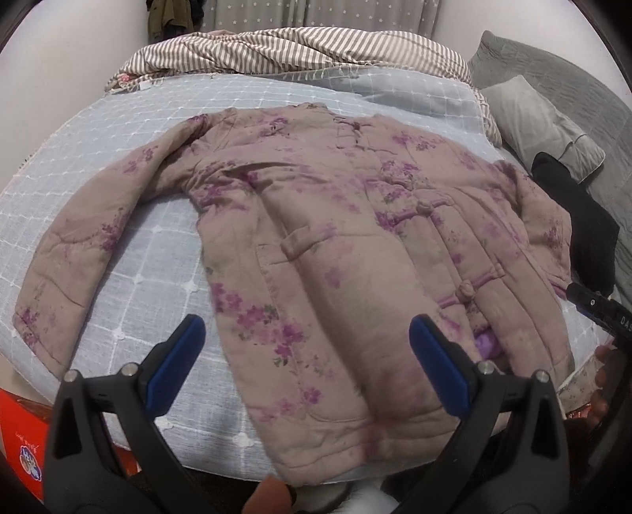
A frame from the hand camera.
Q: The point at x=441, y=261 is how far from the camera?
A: The point at x=441, y=261 has a depth from the camera of 0.231 m.
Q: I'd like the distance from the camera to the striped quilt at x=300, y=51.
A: The striped quilt at x=300, y=51 lies at roughly 0.594 m from the camera.
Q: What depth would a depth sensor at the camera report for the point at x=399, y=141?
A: From the lens, the point at x=399, y=141 is about 0.438 m away.
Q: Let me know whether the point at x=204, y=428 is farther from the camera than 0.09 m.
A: Yes.
